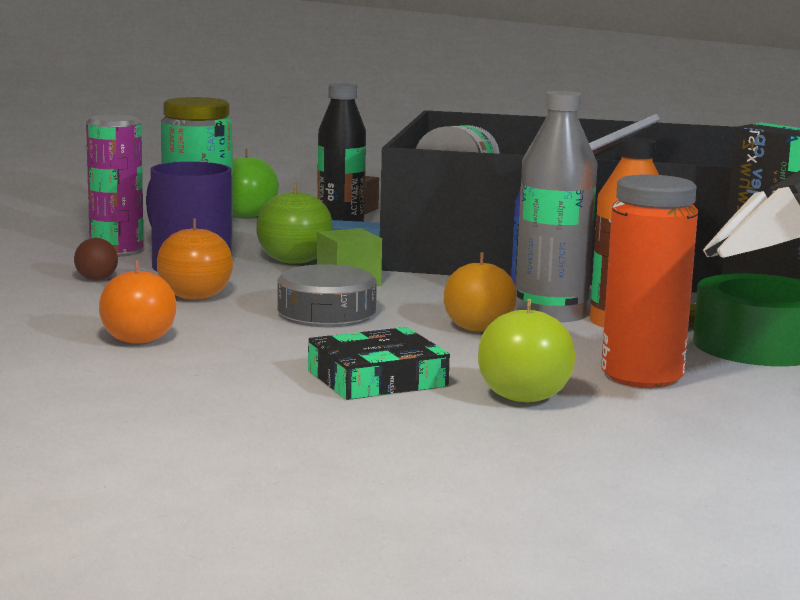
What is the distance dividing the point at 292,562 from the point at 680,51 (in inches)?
115.91

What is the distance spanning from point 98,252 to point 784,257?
610 millimetres

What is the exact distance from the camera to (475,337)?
1.224m

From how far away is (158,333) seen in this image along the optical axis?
116.9 centimetres

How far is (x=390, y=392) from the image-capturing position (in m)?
1.078

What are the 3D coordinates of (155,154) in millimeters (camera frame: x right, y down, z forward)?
(-333, -198, 2008)

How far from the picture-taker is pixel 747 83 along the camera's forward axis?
2.974 meters

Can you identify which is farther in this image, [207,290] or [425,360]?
[207,290]

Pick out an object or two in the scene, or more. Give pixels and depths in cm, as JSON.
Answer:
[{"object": "block", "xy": [351, 250], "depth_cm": 135.1}, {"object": "mug", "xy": [188, 201], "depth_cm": 136.8}]

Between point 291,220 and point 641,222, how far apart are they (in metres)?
0.436

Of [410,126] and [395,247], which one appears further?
[410,126]

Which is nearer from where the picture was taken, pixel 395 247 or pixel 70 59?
pixel 395 247

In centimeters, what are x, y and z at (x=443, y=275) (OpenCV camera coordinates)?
(4.2, -2.4, 141.8)

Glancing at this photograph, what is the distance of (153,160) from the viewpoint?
6.445 ft

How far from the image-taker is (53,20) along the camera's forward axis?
12.755ft

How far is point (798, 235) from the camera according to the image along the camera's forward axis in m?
0.957

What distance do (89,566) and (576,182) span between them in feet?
1.966

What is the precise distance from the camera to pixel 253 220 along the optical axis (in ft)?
5.343
